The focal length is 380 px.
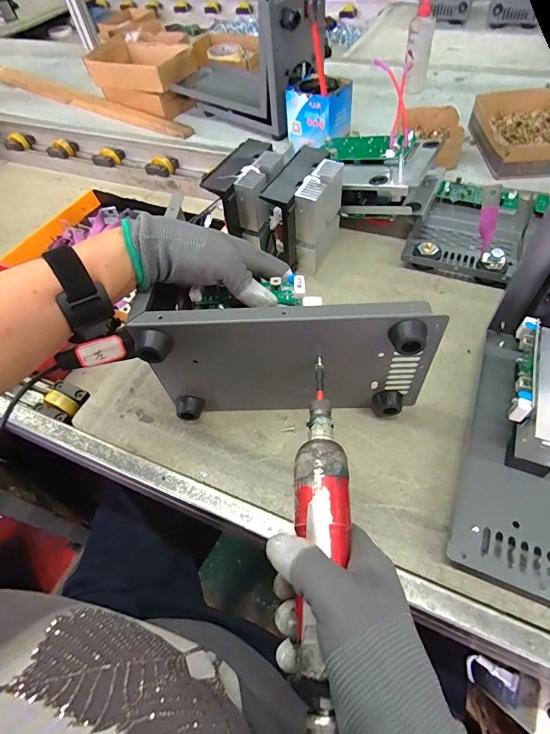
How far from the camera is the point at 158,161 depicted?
2.706ft

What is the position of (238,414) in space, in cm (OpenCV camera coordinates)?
(-4.1, 5.4, 43.6)

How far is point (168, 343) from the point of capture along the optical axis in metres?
0.333

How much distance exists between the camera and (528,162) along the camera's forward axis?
607 mm

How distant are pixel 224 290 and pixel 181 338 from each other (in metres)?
0.067

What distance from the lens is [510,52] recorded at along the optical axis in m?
0.959

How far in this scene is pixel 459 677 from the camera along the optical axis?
1.473 feet

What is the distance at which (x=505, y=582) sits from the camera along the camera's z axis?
0.306 m

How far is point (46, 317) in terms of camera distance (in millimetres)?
292

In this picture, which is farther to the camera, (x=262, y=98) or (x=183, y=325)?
(x=262, y=98)

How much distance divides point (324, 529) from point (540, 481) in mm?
234

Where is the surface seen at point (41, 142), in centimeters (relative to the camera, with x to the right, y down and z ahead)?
(-56.8, -54.7, 94.1)

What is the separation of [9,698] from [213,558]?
2.954 feet

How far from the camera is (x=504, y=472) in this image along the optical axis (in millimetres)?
352

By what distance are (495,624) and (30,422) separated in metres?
0.501

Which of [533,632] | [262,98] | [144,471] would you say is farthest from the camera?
[262,98]

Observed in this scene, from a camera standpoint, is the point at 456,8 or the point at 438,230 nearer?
the point at 438,230

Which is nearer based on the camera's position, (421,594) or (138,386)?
(421,594)

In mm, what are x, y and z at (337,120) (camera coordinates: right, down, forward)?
(116, -456, 695)

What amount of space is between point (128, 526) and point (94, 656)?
1.223 ft

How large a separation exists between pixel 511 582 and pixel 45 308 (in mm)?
427

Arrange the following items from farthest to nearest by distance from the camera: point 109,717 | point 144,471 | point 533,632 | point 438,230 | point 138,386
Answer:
point 438,230, point 138,386, point 144,471, point 533,632, point 109,717

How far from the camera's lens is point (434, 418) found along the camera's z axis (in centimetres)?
40.9
